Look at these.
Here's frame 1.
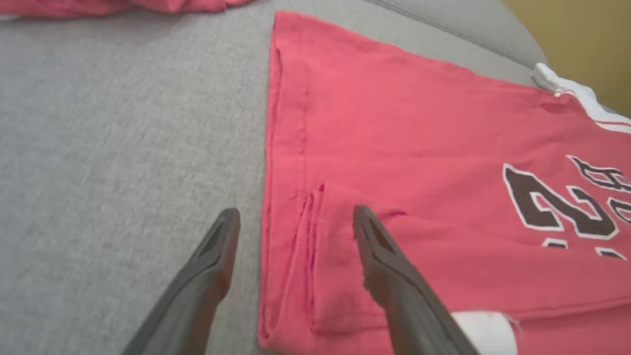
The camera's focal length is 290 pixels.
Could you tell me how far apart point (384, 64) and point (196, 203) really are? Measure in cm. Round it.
17 cm
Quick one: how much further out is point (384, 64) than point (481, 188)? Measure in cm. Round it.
5 cm
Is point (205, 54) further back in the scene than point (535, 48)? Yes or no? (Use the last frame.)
no
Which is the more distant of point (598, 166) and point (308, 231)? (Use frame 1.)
point (598, 166)
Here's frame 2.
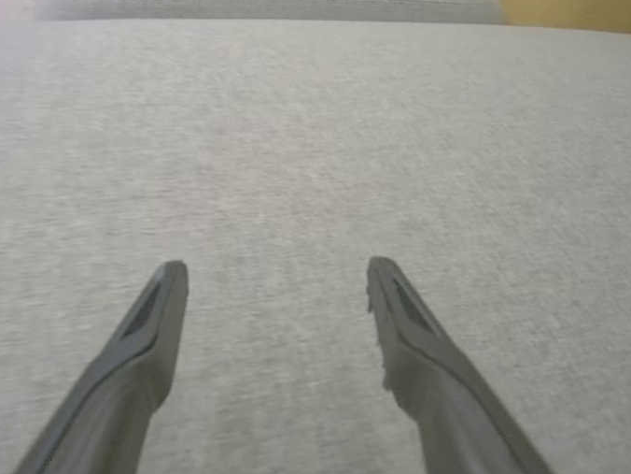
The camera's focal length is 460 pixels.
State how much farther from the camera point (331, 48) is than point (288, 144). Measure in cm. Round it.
8 cm
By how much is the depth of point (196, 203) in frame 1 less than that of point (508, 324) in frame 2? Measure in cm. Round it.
3 cm
